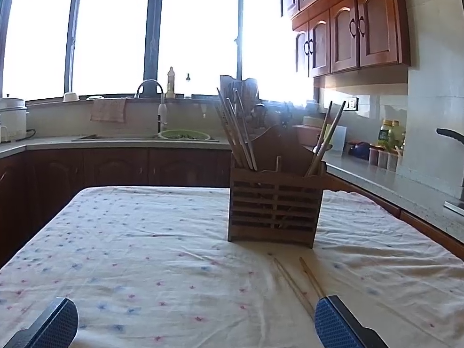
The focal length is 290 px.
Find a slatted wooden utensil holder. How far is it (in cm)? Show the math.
Location: (273, 206)
Endpoints: (229, 199), (321, 205)
Span in pixels = √((321 - 229)² + (205 - 199)²) = 92 px
Physical span ≈ 14.4 cm
Depth = focal length · physical span / span in pixels = 290 · 14.4 / 92 = 45.4 cm
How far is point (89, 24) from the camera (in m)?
1.84
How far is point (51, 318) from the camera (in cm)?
8.5
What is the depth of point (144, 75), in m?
1.99
